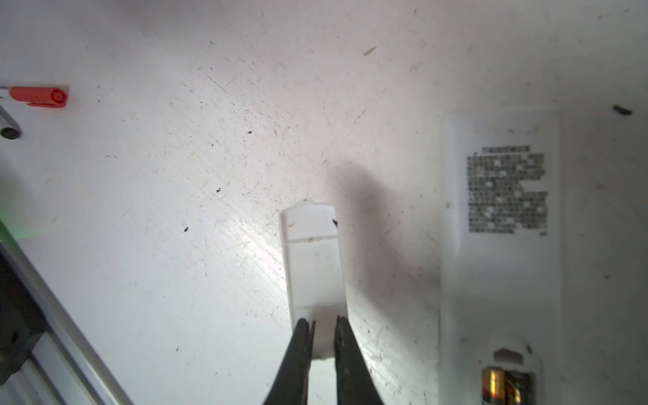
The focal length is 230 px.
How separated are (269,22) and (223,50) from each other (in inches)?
1.44

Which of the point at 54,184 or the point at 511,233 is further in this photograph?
the point at 54,184

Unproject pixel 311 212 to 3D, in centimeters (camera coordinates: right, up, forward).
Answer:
(-0.5, -0.5, 9.8)

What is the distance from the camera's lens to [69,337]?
0.180 metres

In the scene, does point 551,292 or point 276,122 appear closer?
point 551,292

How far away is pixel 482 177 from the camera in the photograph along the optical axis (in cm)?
10.8

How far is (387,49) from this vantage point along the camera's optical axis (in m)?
0.134

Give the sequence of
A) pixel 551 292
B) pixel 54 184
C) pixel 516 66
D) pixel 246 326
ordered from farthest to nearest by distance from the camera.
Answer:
pixel 54 184
pixel 246 326
pixel 516 66
pixel 551 292

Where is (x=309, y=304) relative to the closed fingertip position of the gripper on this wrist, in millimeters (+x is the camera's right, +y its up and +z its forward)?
(-5, 8, 3)

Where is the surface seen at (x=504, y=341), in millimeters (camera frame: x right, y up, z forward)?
(82, -61, 103)

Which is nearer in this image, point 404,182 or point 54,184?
point 404,182

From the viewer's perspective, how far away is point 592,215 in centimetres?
11.3

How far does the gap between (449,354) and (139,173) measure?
0.744 feet

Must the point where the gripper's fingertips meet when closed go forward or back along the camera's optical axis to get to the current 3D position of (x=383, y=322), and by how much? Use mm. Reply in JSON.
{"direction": "forward", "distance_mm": 38}

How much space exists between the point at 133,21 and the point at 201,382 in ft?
0.830

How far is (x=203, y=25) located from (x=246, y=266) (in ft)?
0.526

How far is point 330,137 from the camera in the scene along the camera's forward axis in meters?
0.139

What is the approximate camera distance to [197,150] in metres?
0.159

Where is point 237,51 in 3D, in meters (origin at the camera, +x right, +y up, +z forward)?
(-0.058, 0.093, 0.154)

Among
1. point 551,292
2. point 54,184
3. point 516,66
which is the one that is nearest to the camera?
point 551,292

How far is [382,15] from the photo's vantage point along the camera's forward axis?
13.5cm

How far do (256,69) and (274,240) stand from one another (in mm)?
106

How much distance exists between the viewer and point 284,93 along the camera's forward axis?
0.146 meters

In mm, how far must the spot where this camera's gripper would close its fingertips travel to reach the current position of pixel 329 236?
36

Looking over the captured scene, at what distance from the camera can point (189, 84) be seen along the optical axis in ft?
0.529

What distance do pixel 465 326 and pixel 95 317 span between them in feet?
0.839

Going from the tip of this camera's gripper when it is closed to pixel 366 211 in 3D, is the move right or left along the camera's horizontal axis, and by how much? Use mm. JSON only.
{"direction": "right", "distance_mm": 27}
